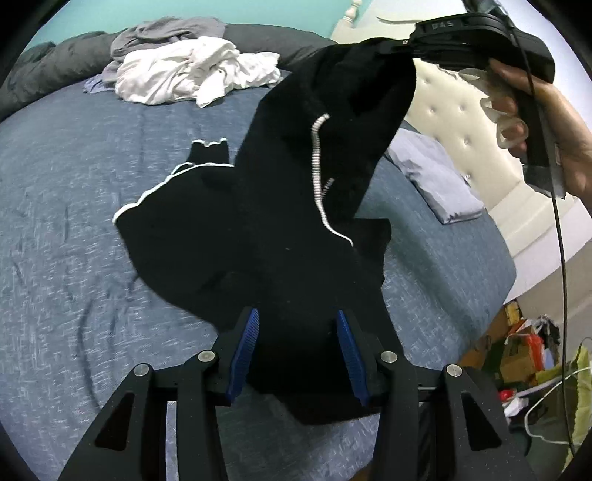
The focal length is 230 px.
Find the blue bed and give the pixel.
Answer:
(55, 222)

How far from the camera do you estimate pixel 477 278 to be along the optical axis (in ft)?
1.286

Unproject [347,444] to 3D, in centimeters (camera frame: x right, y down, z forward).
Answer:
(5.3, 19.8, 16.8)

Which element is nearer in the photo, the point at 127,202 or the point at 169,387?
the point at 169,387

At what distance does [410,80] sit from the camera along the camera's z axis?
0.167 metres

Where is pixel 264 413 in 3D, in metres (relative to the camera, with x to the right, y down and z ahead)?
(-0.029, 0.146, 0.169)

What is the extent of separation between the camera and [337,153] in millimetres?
205

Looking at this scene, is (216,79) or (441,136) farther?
(441,136)

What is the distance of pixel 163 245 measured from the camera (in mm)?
217

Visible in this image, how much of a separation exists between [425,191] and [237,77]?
585 mm

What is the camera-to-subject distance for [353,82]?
17.4cm

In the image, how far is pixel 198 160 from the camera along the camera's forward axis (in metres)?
0.301

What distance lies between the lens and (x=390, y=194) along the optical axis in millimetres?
453

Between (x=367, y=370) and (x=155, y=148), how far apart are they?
1.307ft

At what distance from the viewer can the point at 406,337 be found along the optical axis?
0.853ft

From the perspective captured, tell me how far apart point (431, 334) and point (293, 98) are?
1.134ft

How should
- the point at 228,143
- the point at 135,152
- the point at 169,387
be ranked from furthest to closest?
the point at 228,143
the point at 135,152
the point at 169,387

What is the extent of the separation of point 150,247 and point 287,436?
0.236 metres
